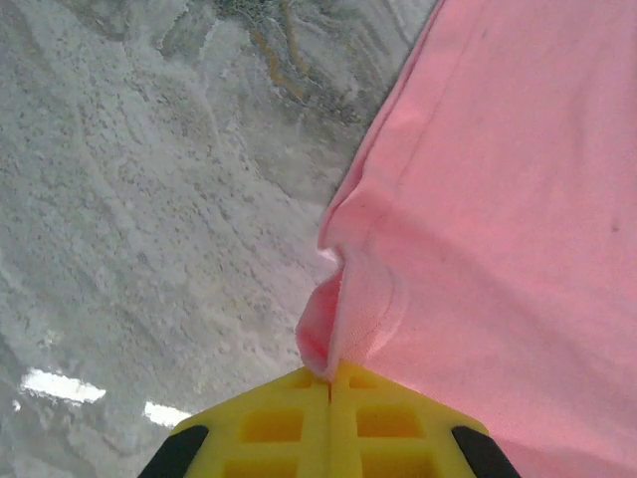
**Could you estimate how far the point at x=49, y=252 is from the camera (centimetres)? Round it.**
13 centimetres from the camera.

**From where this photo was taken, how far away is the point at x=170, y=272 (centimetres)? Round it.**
I'd estimate 14 centimetres.

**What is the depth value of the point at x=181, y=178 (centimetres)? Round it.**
The camera is 14 centimetres from the point at x=181, y=178.

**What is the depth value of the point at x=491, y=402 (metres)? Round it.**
It's about 0.18 metres away.

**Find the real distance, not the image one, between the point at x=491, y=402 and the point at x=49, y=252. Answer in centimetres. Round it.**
It's about 19 centimetres.

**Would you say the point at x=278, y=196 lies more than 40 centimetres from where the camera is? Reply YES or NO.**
NO

